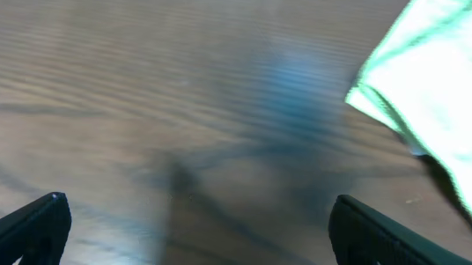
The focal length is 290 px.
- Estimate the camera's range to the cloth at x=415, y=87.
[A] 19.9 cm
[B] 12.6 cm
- [A] 19.9 cm
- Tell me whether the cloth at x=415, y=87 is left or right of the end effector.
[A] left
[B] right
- [B] right
